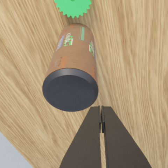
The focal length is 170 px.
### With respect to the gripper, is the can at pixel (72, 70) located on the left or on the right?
left

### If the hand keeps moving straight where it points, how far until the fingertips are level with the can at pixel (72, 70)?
0.026 m

